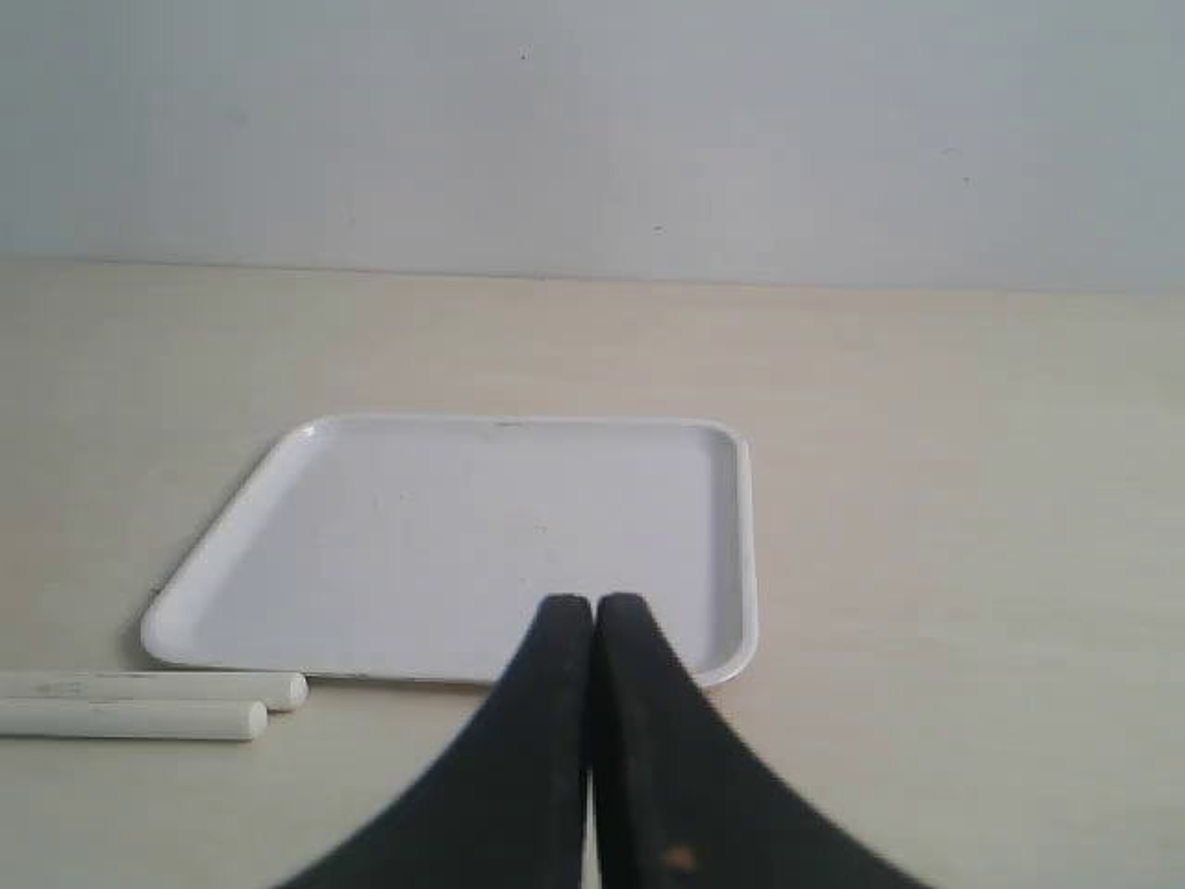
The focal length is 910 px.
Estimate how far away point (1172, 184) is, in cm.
58.9
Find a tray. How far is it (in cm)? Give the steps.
Location: (389, 547)
Edge pixels: (196, 545), (751, 553)
Apparent span = √((751 - 196)² + (553 - 545)²) = 555 px
Real span ≈ 26.3 cm
Depth = focal length × real span / apparent span = 910 × 26.3 / 555 = 43.1 cm
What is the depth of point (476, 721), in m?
0.085
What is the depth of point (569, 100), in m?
0.634
